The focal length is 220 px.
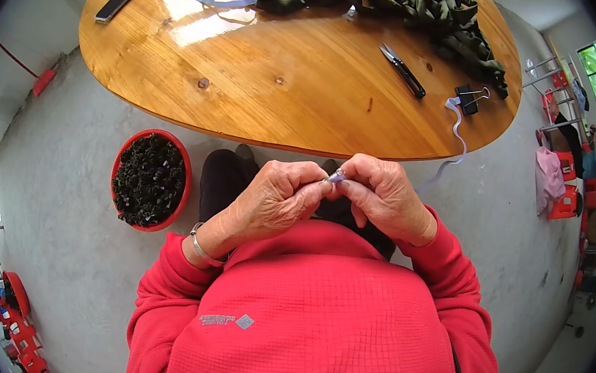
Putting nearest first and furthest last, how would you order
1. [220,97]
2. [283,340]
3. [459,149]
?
[283,340] → [220,97] → [459,149]

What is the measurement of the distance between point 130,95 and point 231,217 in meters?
0.246

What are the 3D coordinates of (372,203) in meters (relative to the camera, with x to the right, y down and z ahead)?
(0.075, 0.017, 0.214)

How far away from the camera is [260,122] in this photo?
0.258 meters

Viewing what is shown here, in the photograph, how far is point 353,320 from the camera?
0.168m

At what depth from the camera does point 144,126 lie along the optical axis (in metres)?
0.936

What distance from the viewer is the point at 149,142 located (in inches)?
30.97

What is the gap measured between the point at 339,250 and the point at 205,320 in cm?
18.3

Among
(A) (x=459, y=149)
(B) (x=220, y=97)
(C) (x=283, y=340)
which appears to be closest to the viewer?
(C) (x=283, y=340)

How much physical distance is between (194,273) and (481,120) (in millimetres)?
512

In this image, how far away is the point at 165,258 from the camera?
9.08 inches

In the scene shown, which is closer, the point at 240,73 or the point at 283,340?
the point at 283,340

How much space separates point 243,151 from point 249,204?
75.2 centimetres

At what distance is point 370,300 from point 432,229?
9.9 cm

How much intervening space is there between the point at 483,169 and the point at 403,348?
1.449 meters

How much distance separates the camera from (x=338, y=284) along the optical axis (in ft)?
0.666

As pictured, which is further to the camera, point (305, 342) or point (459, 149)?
point (459, 149)

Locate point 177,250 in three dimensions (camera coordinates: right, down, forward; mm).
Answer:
(-144, 76, 231)

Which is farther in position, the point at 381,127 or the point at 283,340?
the point at 381,127

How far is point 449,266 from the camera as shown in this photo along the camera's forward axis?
22.5 centimetres

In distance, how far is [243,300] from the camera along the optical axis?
17.9 cm

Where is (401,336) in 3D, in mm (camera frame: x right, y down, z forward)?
(96, 138, 156)

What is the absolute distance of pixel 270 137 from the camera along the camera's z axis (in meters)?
0.258
